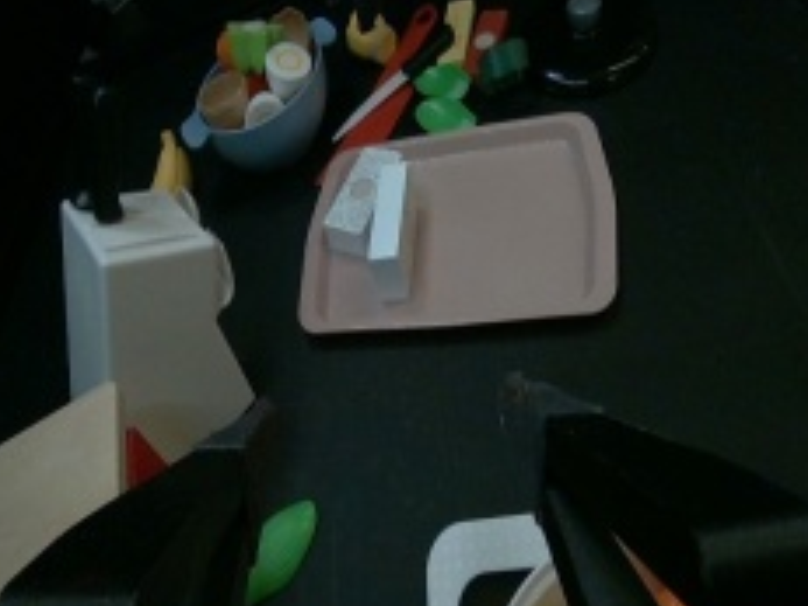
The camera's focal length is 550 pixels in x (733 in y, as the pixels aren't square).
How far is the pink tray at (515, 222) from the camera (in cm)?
38.7
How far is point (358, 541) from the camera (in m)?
0.303
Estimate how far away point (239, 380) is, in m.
0.345
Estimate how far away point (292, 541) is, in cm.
30.7
